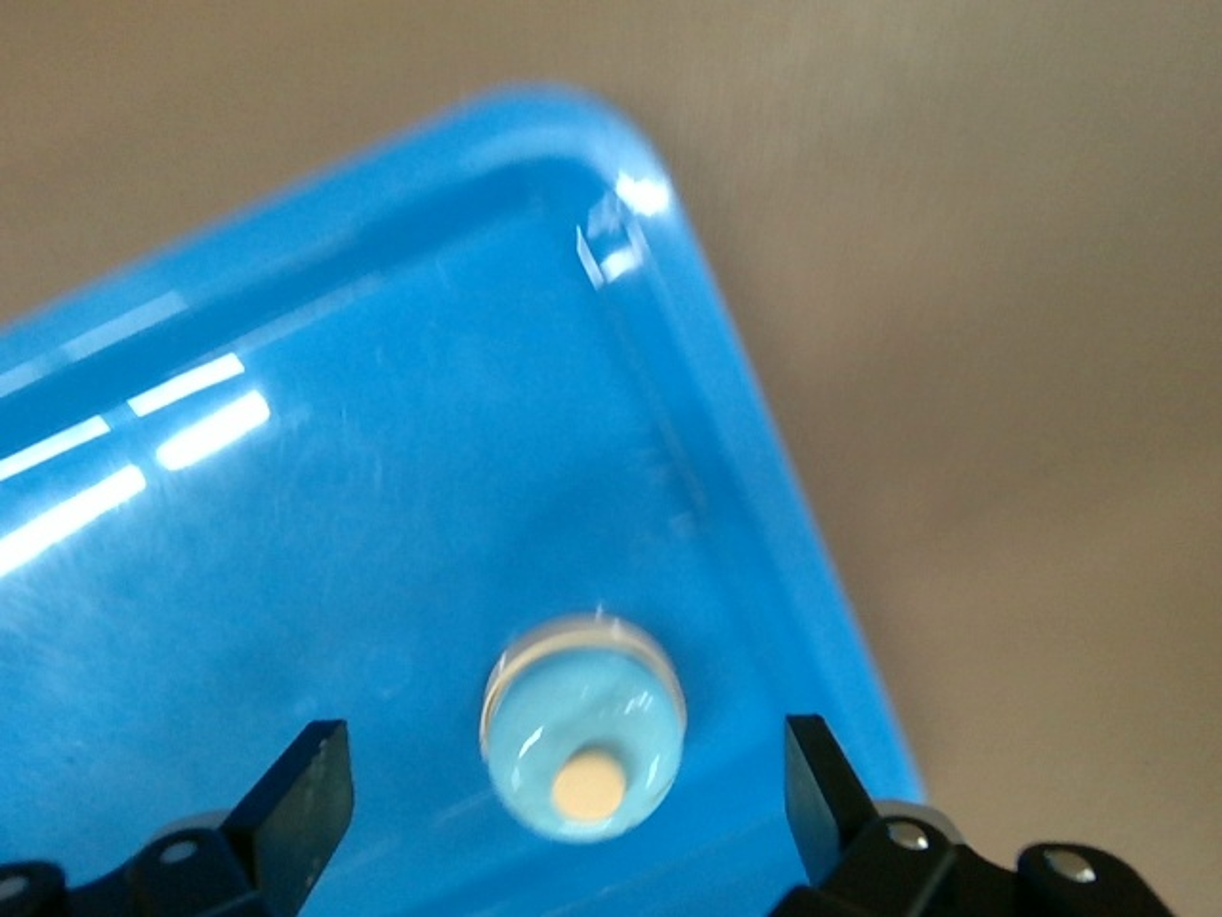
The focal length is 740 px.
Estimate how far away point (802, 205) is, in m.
0.217
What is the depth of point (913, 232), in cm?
22.2
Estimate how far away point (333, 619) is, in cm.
22.8
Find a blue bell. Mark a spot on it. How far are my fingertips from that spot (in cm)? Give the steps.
Where the fingertips would meet: pixel (566, 730), depth: about 16.4 cm
Blue bell: pixel (583, 734), depth: about 20.4 cm
Forward = object depth - fingertip depth = 20.4 - 16.4 = 4.0 cm
Right of the fingertips: about 0.2 cm
Down from the fingertips: about 1.6 cm
Straight-line distance = sqrt(forward^2 + right^2 + down^2) = sqrt(4.0^2 + 0.2^2 + 1.6^2) = 4.3 cm
